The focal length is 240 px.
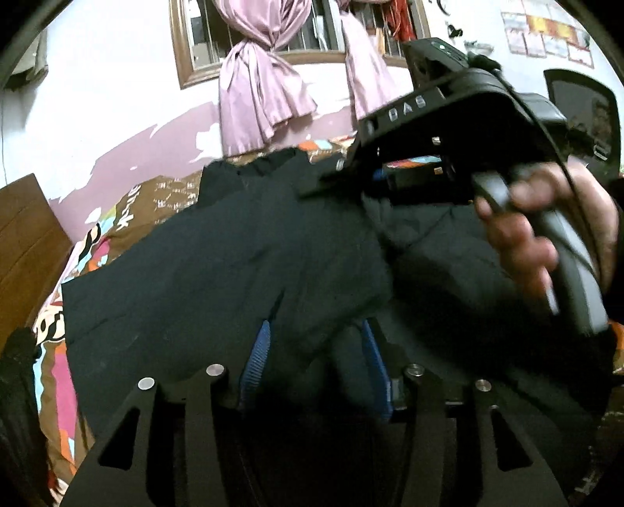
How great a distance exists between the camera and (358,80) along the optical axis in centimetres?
94.8

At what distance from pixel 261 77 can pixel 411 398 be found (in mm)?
1084

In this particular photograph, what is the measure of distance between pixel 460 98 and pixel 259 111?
3.135 ft

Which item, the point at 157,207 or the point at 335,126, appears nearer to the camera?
the point at 157,207

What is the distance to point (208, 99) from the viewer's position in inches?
29.67

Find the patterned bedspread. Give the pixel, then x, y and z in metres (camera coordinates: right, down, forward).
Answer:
[129,218], at (-0.527, -0.124, 0.528)

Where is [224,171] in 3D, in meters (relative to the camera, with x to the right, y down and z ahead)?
(-0.142, -0.146, 0.348)

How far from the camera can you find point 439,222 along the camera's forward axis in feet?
0.88

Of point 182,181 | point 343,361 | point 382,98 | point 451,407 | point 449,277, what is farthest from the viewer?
point 382,98

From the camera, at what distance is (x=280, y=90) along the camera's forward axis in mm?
815

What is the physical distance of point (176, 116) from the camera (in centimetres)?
72.2

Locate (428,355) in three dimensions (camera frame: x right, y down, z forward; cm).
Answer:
(7.9, 6.4, 14.1)

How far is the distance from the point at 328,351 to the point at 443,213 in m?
0.24

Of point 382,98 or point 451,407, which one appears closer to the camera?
point 451,407

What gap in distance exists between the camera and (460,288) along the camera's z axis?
177 millimetres

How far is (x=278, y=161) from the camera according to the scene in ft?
1.35

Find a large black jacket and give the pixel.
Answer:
(218, 273)

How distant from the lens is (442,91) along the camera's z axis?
0.08m

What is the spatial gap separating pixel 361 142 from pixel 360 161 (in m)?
0.01
